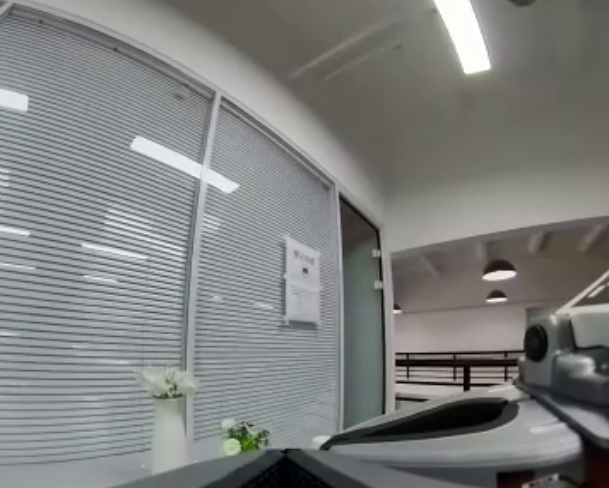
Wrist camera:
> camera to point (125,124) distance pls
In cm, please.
roughly 90.8 centimetres
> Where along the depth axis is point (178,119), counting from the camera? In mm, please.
roughly 1131 millimetres
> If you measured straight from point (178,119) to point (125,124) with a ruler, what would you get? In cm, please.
roughly 27.2 centimetres
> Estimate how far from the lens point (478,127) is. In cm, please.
roughly 269.7 centimetres
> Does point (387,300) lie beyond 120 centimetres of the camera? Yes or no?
yes
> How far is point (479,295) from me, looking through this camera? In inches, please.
roughly 162.1 inches
